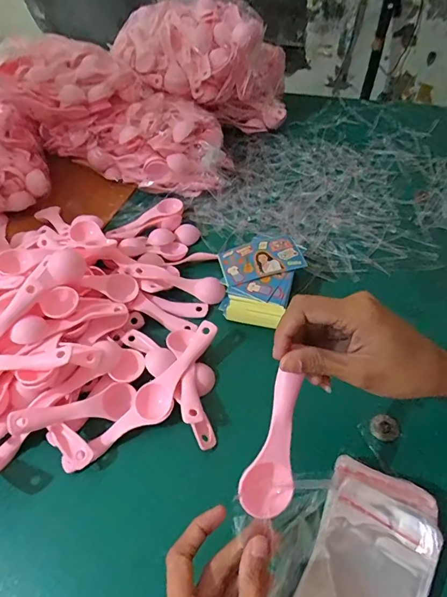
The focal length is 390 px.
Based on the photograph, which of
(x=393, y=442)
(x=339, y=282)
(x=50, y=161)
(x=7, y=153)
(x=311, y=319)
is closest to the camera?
(x=311, y=319)

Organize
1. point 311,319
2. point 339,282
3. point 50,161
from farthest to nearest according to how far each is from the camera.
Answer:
point 50,161
point 339,282
point 311,319

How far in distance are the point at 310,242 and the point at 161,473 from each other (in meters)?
0.319

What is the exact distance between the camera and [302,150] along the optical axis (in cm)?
62.6

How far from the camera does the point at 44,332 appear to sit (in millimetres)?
383

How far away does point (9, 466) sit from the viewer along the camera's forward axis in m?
0.370

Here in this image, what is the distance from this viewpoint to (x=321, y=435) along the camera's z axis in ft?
1.157

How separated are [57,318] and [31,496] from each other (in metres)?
0.164

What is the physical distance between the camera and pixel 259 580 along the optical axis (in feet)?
0.760

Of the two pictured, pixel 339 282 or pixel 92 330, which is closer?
pixel 92 330

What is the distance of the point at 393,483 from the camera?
0.310 m

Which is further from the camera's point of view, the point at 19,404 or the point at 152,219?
the point at 152,219

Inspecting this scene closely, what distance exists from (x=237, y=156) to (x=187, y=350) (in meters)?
0.364

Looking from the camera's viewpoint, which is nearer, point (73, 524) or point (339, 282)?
point (73, 524)

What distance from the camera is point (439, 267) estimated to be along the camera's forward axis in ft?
1.487

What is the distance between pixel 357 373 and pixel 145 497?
0.767ft

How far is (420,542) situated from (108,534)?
256mm

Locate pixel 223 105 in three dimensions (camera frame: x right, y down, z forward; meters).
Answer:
(0.000, -0.321, 0.651)

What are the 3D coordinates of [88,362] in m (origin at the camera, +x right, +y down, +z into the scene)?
(-0.130, 0.062, 0.378)

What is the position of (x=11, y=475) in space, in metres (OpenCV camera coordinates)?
(-0.199, 0.166, 0.366)

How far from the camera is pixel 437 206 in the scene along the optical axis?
509mm

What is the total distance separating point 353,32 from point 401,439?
40.36 inches

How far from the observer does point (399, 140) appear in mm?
612
